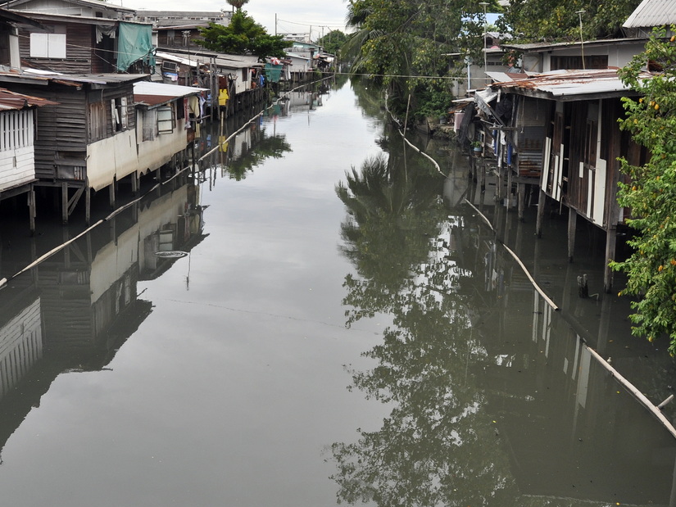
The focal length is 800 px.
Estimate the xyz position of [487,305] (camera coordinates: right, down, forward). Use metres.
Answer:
(2.76, 0.96, 14.96)

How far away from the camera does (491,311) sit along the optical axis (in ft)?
47.9

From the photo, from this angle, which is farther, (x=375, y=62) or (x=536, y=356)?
(x=375, y=62)

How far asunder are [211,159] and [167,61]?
864 cm

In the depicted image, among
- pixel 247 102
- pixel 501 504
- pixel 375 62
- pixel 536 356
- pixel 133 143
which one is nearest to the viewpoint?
pixel 501 504

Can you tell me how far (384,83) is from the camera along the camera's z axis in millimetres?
52227

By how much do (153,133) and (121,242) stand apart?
7610mm

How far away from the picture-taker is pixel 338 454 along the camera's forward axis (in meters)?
9.30

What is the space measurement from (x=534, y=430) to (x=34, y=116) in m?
13.7

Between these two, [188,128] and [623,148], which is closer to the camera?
[623,148]

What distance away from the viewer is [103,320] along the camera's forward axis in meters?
13.7

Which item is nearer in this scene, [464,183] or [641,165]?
[641,165]

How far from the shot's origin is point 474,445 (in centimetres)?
972

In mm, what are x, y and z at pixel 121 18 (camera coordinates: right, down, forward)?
(-7954, -8647, 28845)

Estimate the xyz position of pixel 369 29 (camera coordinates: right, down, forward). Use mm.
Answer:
(1586, -11172, 39438)

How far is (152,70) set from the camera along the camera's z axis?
3278cm

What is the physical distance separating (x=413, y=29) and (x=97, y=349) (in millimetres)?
25572

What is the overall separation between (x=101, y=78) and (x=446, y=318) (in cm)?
1206

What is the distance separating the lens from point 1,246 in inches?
684

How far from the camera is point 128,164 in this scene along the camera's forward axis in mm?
23271

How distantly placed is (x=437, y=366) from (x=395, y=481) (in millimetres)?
3566

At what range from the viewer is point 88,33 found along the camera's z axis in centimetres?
2346

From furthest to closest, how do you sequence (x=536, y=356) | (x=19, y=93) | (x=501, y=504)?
(x=19, y=93)
(x=536, y=356)
(x=501, y=504)
